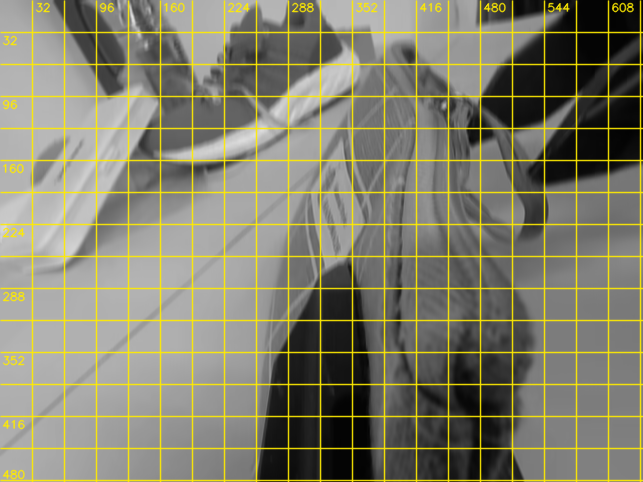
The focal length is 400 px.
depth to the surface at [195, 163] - 38.4 centimeters
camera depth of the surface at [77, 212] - 31.6 centimeters
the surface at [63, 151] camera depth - 37.7 centimeters
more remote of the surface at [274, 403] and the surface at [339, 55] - the surface at [339, 55]
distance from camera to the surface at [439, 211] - 7.0 centimeters
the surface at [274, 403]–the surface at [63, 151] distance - 40.5 centimeters
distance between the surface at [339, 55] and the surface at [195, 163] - 20.9 centimeters
